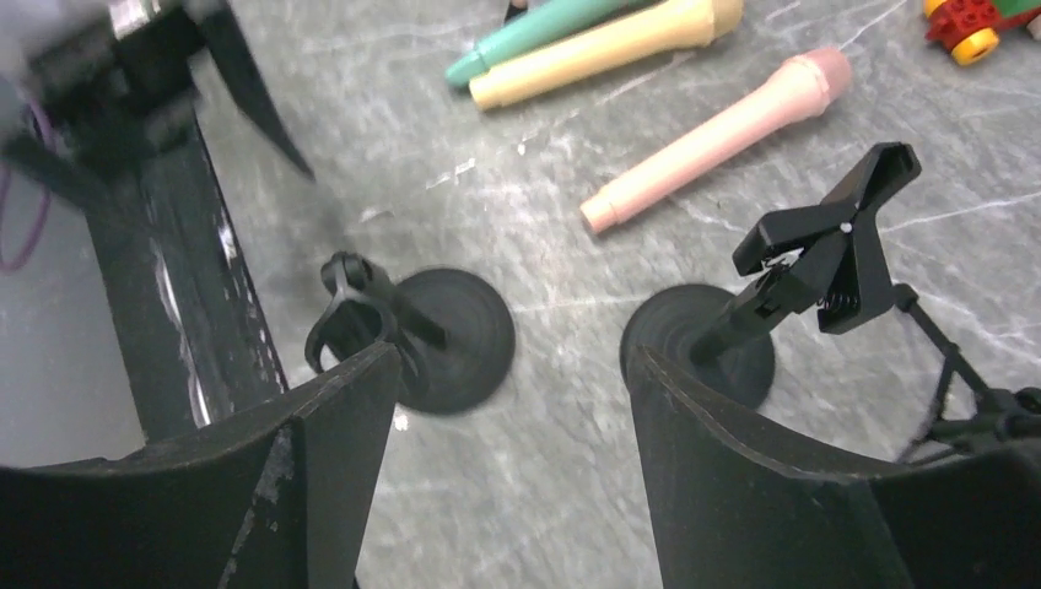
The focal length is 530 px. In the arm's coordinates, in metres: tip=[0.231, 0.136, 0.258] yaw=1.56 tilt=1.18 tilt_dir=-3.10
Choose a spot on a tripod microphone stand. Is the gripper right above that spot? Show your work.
Tripod microphone stand: pixel (847, 288)
Going straight down, the gripper lands at: (563, 423)
Offset right in the picture ≈ 0.112 m
Offset up in the picture ≈ 0.030 m
Picture right, in the arm's axes = (cos(yaw), sin(yaw)) = (cos(1.56), sin(1.56)) = (0.011, 1.000)
Picture up, in the arm's axes = (-sin(yaw), cos(yaw)) = (-1.000, 0.011)
Move = offset right × picture right + offset up × picture up = 0.112 × (0.011, 1.000) + 0.030 × (-1.000, 0.011) = (-0.029, 0.112) m
Target = tip + move = (0.231, 0.136) + (-0.029, 0.112) = (0.202, 0.248) m
Length of the move = √((-0.029)² + 0.112²) = 0.116 m
Lined up (within 0.02 m)? 0.116 ≥ 0.02, so no
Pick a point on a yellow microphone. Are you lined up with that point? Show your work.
Yellow microphone: pixel (572, 64)
Going straight down, the gripper lands at: (563, 423)
Offset right in the picture ≈ 0.014 m
Offset up in the picture ≈ 0.289 m
Picture right, in the arm's axes = (cos(yaw), sin(yaw)) = (cos(1.56), sin(1.56)) = (0.011, 1.000)
Picture up, in the arm's axes = (-sin(yaw), cos(yaw)) = (-1.000, 0.011)
Move = offset right × picture right + offset up × picture up = 0.014 × (0.011, 1.000) + 0.289 × (-1.000, 0.011) = (-0.289, 0.017) m
Target = tip + move = (0.231, 0.136) + (-0.289, 0.017) = (-0.058, 0.153) m
Length of the move = √((-0.289)² + 0.017²) = 0.289 m
Lined up (within 0.02 m)? 0.289 ≥ 0.02, so no
